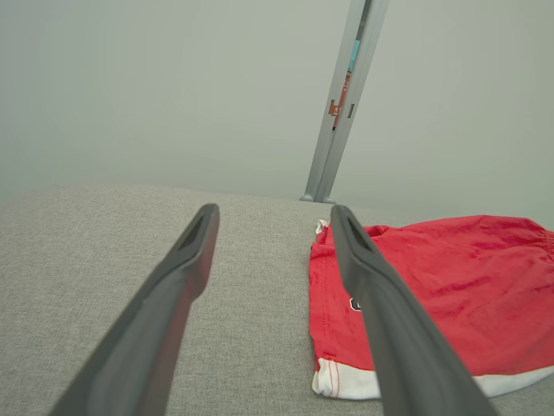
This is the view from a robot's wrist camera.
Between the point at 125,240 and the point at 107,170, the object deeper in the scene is the point at 107,170.
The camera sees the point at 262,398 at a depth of 0.19 m.
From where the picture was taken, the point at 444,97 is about 0.70 m away.
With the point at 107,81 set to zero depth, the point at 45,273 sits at -0.36 m.
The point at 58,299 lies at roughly 0.22 m from the camera.
